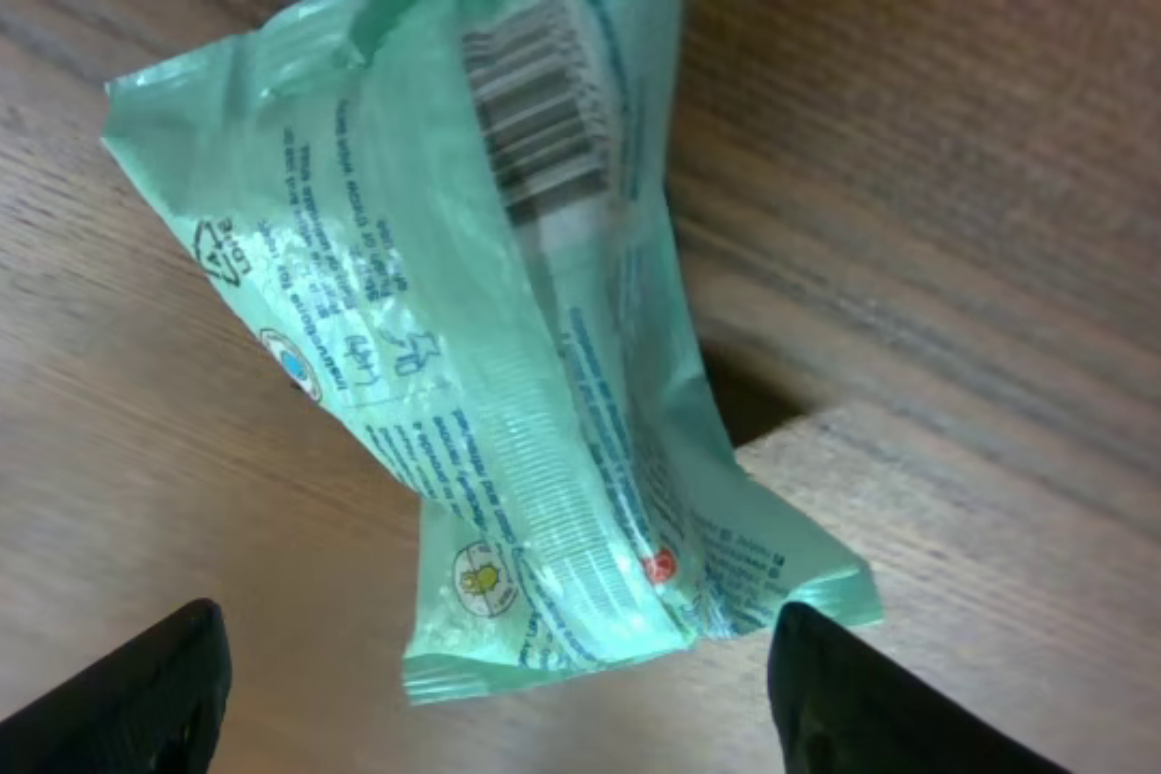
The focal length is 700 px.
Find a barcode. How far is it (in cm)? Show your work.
Location: (532, 87)
Opposite edges: (482, 128), (596, 90)
Size in the image = sqrt((596 - 482)^2 + (128 - 90)^2) = 120 px
True size ≈ 1.2 cm
Depth = focal length * true size / size in the image = 700 * 1.2 / 120 = 7.0 cm
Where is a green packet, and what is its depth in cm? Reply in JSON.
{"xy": [390, 158], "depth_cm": 7.5}
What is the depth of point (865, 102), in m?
0.099
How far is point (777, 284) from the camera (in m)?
0.115
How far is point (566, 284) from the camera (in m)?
0.076
